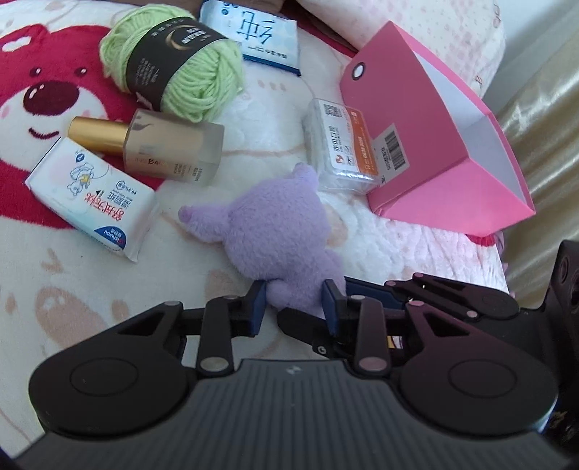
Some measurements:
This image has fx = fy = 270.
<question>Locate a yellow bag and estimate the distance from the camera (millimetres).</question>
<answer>I can't find the yellow bag in this picture.</answer>
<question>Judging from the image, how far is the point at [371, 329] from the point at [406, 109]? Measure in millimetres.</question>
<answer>Approximately 204 millimetres.</answer>
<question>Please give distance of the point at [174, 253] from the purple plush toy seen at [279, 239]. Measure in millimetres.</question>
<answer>Roughly 64 millimetres.</answer>
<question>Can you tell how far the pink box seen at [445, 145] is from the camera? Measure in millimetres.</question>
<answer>Estimated at 174 millimetres.</answer>
